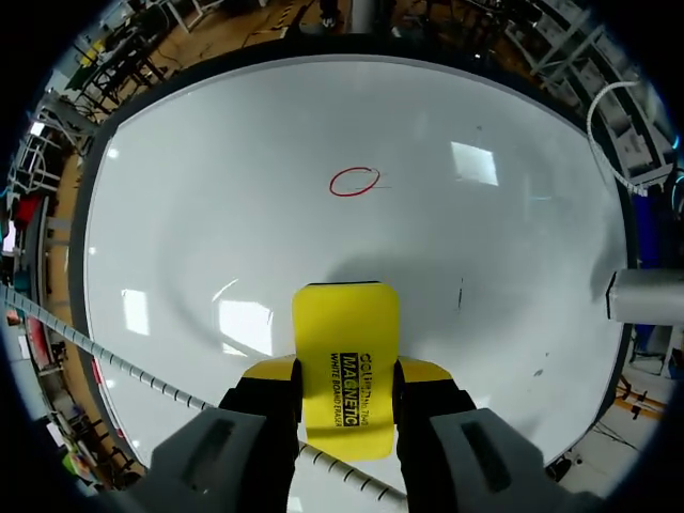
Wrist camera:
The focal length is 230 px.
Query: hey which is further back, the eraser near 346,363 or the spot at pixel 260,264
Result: the spot at pixel 260,264
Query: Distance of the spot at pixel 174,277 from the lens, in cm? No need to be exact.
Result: roughly 15 cm
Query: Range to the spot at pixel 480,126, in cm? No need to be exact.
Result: roughly 16 cm
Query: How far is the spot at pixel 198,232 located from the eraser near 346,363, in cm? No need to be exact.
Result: roughly 15 cm
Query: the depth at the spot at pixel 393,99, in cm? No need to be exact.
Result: roughly 16 cm
